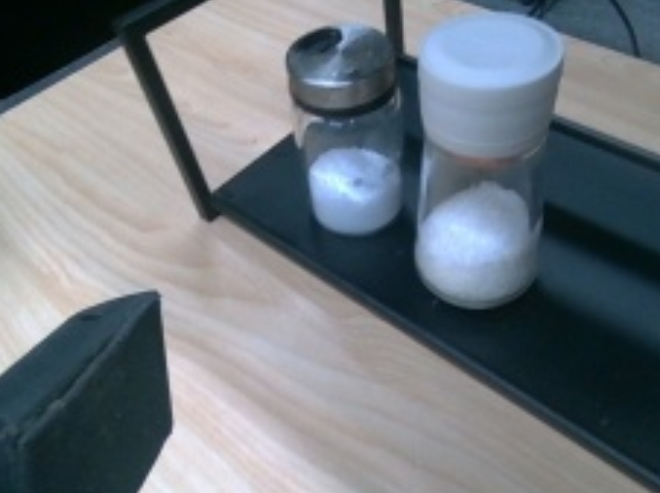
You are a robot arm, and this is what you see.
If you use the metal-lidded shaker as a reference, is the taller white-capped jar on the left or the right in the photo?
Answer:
right
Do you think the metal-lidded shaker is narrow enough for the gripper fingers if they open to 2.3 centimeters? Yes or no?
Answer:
no
